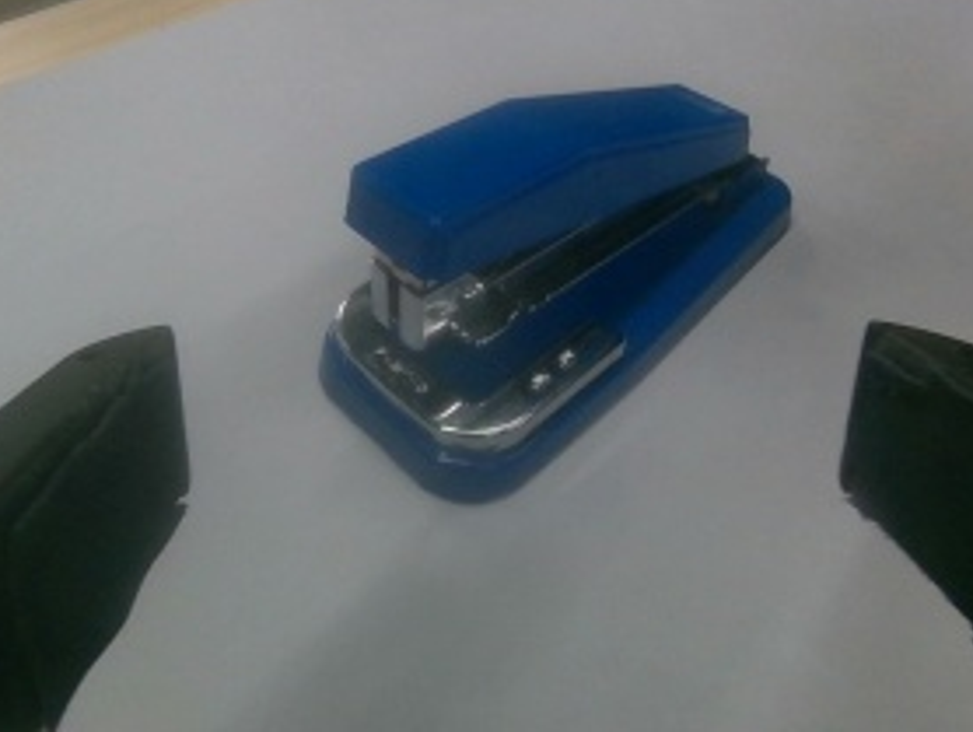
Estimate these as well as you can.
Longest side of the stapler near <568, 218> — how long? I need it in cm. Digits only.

11.2

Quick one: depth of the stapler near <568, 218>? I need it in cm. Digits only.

14.9

